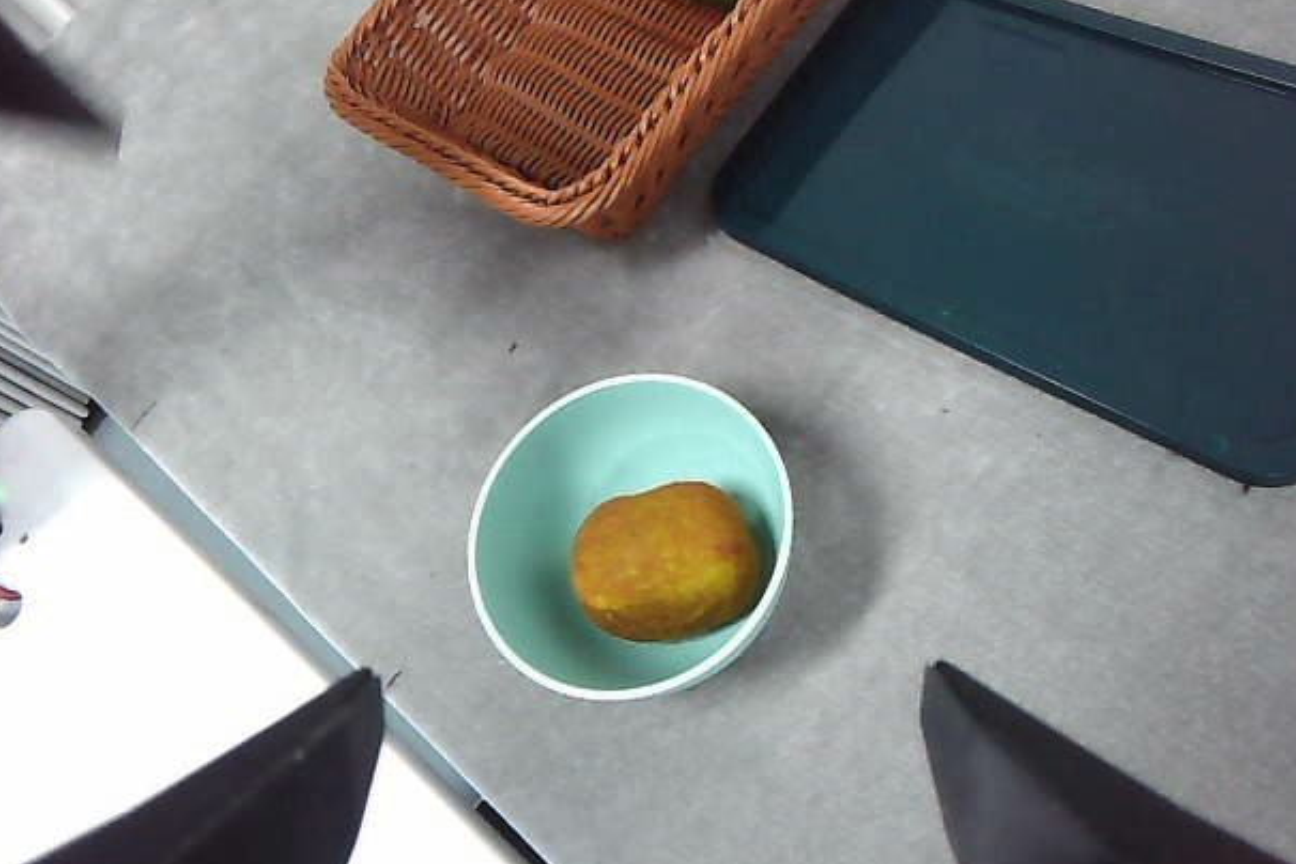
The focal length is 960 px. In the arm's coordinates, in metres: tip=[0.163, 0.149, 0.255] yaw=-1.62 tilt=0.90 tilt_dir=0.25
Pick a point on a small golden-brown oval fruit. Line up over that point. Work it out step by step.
Small golden-brown oval fruit: pixel (668, 559)
Spot straight below the gripper: (893, 860)
Offset right in the picture ≈ -0.060 m
Offset up in the picture ≈ 0.094 m
Picture right, in the arm's axes = (cos(yaw), sin(yaw)) = (cos(-1.62), sin(-1.62)) = (-0.049, -0.999)
Picture up, in the arm's axes = (-sin(yaw), cos(yaw)) = (0.999, -0.049)
Move = offset right × picture right + offset up × picture up = -0.060 × (-0.049, -0.999) + 0.094 × (0.999, -0.049) = (0.097, 0.055) m
New position = tip + move = (0.163, 0.149) + (0.097, 0.055) = (0.260, 0.204) m
Length of the move = √(0.097² + 0.055²) = 0.112 m
Lined up before moving (within 0.02 m)? 0.112 ≥ 0.02, so no
